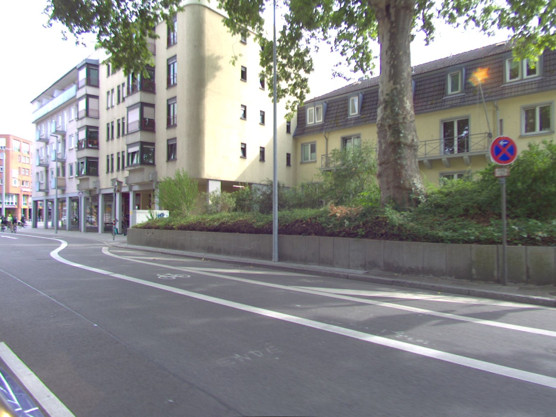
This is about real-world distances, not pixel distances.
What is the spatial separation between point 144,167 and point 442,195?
19766 millimetres

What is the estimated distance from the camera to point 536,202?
8076 mm

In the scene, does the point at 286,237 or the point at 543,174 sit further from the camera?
the point at 286,237

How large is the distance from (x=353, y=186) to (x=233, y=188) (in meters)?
14.9

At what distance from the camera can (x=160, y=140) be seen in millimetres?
23590

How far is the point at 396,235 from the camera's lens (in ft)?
29.1

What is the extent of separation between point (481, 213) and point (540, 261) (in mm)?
1775

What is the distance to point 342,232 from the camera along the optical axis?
32.1 feet

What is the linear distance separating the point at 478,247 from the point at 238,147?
18.4 metres

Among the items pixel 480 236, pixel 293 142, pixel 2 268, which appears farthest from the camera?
pixel 293 142

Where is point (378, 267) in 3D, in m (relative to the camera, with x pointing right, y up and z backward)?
(2.59, -1.47, -8.95)

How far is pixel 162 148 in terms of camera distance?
23.5 meters

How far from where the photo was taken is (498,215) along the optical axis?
823cm

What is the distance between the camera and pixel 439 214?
892 centimetres

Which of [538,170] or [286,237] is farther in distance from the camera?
[286,237]

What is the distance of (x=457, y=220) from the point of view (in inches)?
335

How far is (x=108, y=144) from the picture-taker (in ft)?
95.0

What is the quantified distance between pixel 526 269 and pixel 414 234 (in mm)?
2318

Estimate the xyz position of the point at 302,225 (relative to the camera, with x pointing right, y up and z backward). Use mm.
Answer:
(752, -514, -10864)

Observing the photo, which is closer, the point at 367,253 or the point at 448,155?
the point at 367,253

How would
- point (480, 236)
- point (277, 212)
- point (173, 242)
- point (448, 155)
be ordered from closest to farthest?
point (480, 236) < point (277, 212) < point (173, 242) < point (448, 155)

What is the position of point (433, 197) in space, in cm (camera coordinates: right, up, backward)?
(457, 32, -1017)

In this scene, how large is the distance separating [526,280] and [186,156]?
61.0ft
